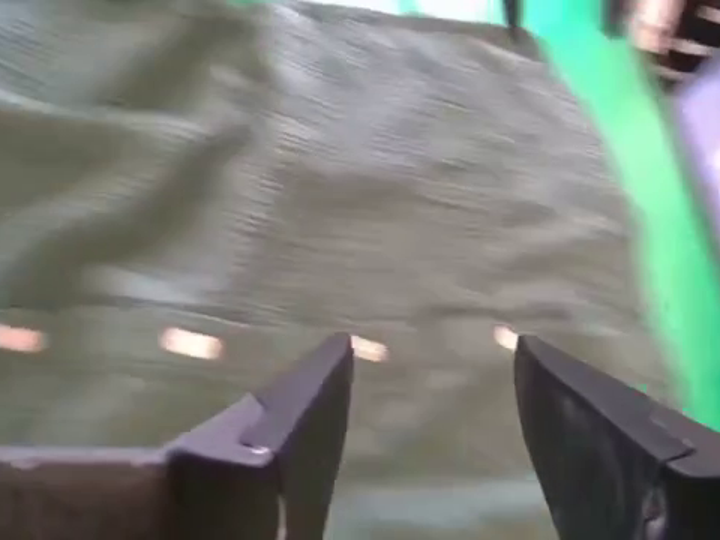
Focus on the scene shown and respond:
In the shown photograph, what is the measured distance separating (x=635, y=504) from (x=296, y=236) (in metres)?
0.26

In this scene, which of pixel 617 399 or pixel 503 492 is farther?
pixel 503 492

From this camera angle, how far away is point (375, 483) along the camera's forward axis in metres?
0.26

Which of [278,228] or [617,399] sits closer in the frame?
[617,399]

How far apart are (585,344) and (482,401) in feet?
0.29

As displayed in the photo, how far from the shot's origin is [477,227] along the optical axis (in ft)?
1.10

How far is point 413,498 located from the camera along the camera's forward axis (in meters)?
0.26

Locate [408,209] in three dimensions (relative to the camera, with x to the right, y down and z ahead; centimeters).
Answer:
(3.3, -4.1, 32.6)

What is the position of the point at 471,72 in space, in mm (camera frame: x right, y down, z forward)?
(91, -160, 392)

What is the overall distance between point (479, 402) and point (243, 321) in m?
0.15

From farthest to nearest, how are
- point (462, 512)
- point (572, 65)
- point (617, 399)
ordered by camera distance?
point (572, 65), point (462, 512), point (617, 399)

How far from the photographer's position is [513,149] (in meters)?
0.37

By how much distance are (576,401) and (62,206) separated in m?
0.29

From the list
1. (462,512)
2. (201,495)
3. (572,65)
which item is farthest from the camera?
(572,65)

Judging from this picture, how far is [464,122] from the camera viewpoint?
1.213 feet

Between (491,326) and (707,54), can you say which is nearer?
(491,326)

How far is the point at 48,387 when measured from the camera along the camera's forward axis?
0.792ft

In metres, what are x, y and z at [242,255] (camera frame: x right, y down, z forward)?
(-0.069, -0.008, 0.289)

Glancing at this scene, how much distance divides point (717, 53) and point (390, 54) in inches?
18.38

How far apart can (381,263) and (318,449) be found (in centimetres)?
23.4

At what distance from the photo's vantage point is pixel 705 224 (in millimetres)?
389

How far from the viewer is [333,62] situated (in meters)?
0.36

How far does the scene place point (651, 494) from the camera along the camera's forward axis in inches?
2.18
